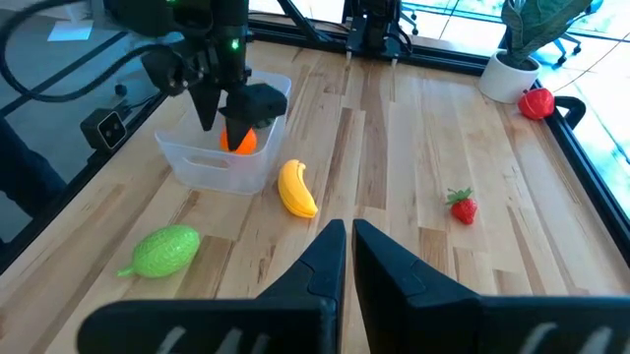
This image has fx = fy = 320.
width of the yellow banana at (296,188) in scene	3.6 centimeters
